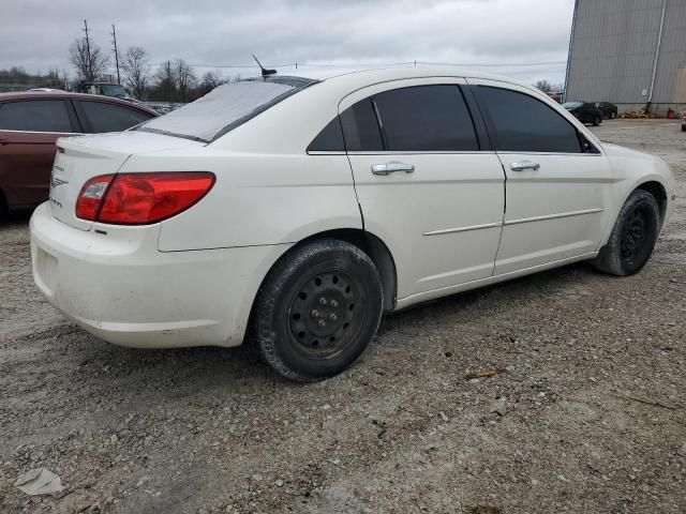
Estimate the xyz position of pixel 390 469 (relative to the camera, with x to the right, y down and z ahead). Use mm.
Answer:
(188, 839, 2154)

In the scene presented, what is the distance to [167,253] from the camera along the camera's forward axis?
7.24ft

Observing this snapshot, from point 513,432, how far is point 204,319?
1.44 metres

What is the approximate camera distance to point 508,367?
2951mm

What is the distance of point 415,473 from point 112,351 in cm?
188

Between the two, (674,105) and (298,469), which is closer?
(298,469)

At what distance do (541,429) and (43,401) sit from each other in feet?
7.59

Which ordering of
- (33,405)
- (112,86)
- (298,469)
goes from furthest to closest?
(112,86), (33,405), (298,469)

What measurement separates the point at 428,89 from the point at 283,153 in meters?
1.11

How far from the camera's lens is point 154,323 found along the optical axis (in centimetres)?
229

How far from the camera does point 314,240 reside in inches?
103

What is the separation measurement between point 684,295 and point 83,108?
6336 mm

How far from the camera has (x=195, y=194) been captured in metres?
2.24

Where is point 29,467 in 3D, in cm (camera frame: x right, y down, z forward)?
(-123, 83, 215)

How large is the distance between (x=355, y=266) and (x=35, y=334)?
6.77 feet

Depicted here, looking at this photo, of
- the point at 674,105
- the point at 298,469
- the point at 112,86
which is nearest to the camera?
the point at 298,469

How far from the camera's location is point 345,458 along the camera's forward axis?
2.22 metres

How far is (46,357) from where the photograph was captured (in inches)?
120

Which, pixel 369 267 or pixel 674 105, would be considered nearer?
pixel 369 267

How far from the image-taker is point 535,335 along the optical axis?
3.35 meters

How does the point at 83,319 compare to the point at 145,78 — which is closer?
the point at 83,319

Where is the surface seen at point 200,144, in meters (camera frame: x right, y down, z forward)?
(-0.64, -0.51, 2.46)

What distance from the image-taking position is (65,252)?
2322 millimetres
